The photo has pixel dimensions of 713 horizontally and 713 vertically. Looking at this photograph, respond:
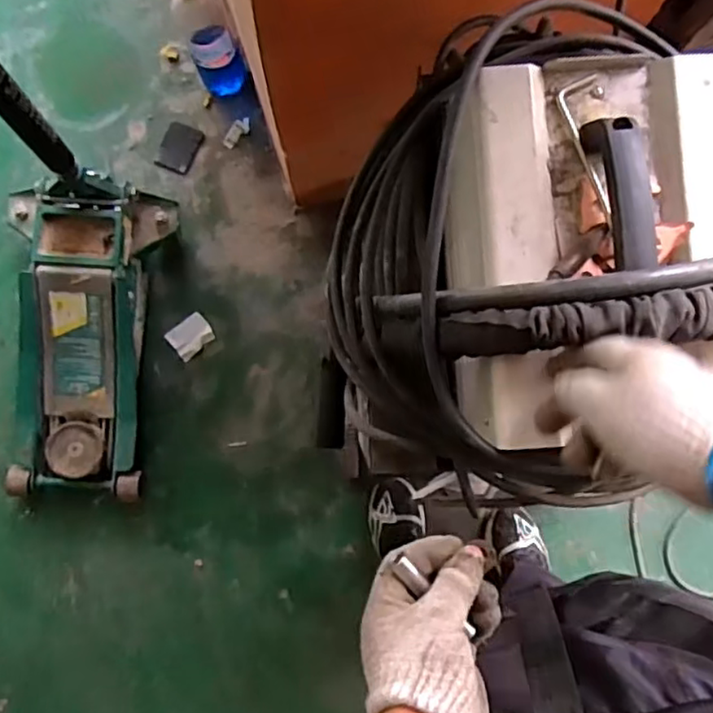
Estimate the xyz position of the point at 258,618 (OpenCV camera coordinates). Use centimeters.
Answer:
(-19.3, 51.7, 127.8)

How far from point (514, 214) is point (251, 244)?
919 mm

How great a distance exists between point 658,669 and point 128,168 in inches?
50.00

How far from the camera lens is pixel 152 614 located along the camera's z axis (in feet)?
4.205

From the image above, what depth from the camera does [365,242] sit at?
618 mm

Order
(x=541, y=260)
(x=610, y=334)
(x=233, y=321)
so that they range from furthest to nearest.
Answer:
(x=233, y=321), (x=541, y=260), (x=610, y=334)

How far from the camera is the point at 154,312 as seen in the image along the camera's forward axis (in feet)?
4.351

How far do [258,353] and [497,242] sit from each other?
898 mm

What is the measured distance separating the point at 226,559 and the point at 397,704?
957 millimetres

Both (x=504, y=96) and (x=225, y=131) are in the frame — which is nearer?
(x=504, y=96)

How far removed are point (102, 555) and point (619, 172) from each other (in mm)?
1185

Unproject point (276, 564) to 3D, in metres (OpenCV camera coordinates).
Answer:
(-0.159, 0.412, 1.288)

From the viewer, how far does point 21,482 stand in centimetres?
125.3

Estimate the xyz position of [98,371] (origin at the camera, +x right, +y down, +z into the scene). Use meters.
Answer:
(-0.487, 0.028, 1.228)

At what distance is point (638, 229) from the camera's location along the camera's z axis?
474mm

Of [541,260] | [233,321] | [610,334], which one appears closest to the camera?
[610,334]

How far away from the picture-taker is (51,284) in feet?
3.908

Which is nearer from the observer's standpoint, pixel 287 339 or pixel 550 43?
pixel 550 43

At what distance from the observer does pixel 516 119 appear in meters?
0.513

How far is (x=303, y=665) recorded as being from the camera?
126.2cm

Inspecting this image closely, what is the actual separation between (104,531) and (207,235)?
24.80 inches

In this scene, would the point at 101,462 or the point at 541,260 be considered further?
the point at 101,462

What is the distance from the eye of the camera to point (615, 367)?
0.410 metres
